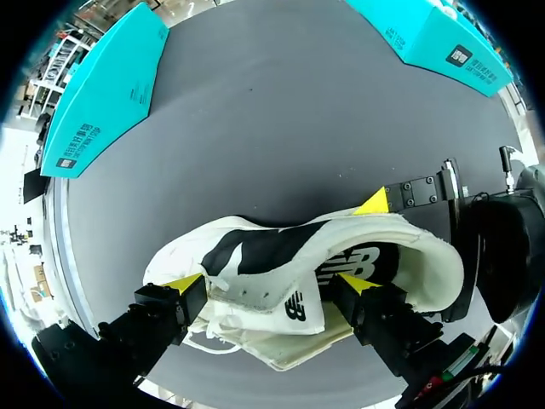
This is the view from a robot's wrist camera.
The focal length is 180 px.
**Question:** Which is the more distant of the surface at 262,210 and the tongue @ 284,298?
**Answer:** the surface at 262,210

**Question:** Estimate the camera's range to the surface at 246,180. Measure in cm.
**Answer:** 18.9 cm

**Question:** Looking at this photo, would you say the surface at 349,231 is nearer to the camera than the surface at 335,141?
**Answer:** yes

